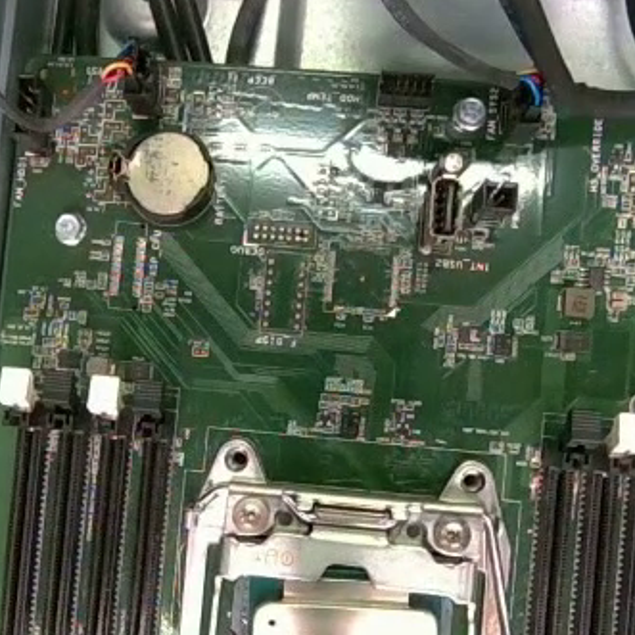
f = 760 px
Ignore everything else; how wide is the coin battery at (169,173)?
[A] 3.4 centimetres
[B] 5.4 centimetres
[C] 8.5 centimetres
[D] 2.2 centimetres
D
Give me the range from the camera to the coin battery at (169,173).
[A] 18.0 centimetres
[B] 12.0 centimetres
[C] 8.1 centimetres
A
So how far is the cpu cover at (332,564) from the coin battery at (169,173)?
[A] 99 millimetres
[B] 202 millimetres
A
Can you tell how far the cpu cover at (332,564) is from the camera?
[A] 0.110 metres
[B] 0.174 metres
B
